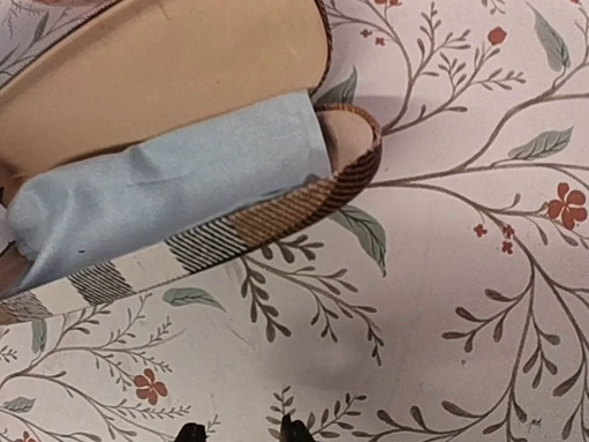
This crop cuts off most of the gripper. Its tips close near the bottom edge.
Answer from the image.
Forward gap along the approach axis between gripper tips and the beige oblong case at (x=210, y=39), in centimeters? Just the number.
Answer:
7.9
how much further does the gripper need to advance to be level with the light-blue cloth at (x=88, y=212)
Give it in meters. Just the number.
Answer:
0.063
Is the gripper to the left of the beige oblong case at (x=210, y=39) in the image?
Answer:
Nope
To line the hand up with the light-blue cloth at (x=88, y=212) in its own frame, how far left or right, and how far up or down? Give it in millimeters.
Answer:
54 to the left, 38 up
